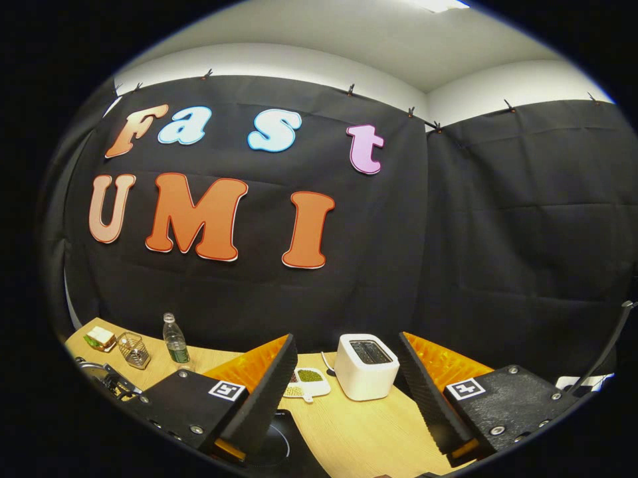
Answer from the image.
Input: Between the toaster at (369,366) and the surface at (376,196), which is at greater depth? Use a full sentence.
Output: Given the toaster at (369,366) and the surface at (376,196), the farther one from the lens is the surface at (376,196).
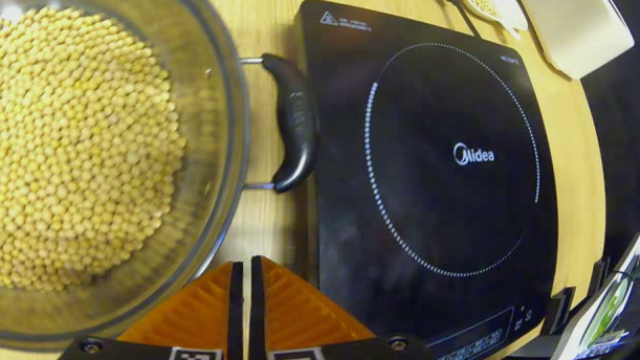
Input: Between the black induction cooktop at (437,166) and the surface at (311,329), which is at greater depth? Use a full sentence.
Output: Given the black induction cooktop at (437,166) and the surface at (311,329), the farther one from the lens is the black induction cooktop at (437,166).
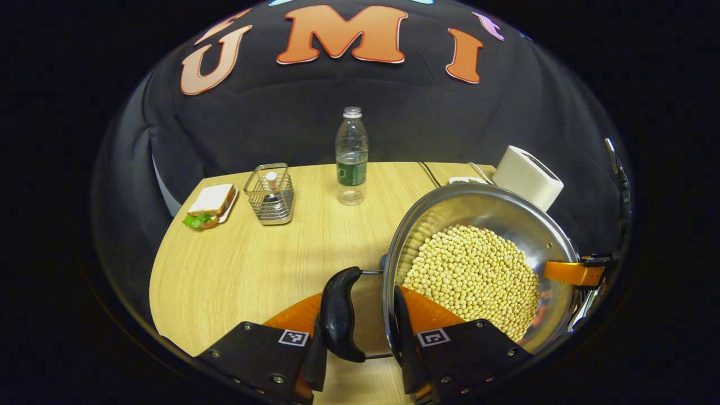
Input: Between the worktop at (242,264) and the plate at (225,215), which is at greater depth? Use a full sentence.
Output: Given the worktop at (242,264) and the plate at (225,215), the farther one from the lens is the plate.
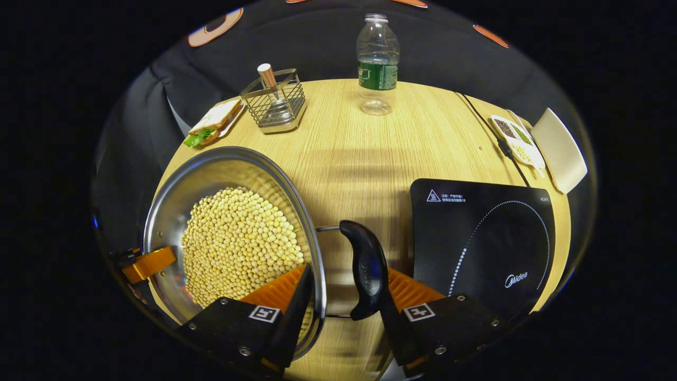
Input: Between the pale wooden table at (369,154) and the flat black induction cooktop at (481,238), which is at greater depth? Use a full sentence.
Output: Given the pale wooden table at (369,154) and the flat black induction cooktop at (481,238), the farther one from the lens is the pale wooden table.
